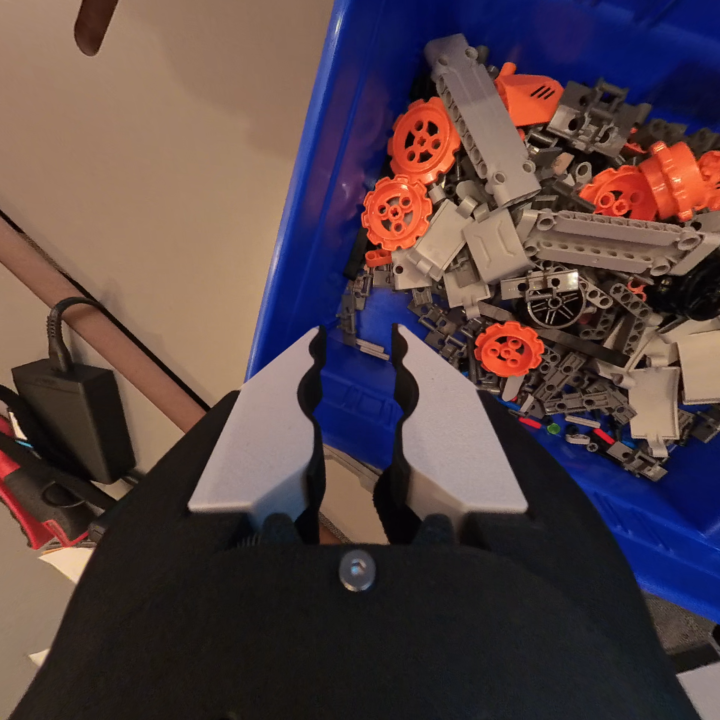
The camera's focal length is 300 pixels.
the depth at the point at (x=539, y=69) (cm)? Leave out the unit.
Answer: 15.2
Tell me how far into the scene the point at (x=570, y=12) sits, measured from the camera. Answer in cm. Leave out the unit.
Answer: 12.1
depth of the point at (x=542, y=7)
Answer in cm. Leave out the unit.
Answer: 12.3
does the point at (x=564, y=358) exceed 8 cm in distance from the camera
Write 1 for yes and 0 for no.
Answer: 1
Would you say the point at (x=707, y=84) or the point at (x=505, y=482) is farther from the camera?
Answer: point at (x=707, y=84)
How far does the point at (x=365, y=524) lie from the point of view of this shot (cm)? Leave out the unit.
Answer: 30.0
